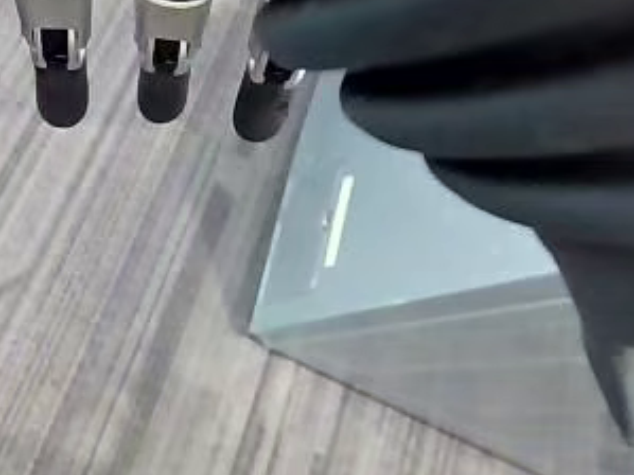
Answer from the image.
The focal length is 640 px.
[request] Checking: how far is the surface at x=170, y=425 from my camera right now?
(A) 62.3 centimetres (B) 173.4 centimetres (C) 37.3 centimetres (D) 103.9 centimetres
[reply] (A) 62.3 centimetres
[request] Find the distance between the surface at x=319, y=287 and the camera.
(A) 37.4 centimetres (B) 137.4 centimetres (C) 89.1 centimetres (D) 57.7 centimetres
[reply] (D) 57.7 centimetres
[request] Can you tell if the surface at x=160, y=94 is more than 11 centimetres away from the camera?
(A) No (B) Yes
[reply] (B) Yes
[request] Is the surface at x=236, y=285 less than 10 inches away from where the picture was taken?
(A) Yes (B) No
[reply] (B) No
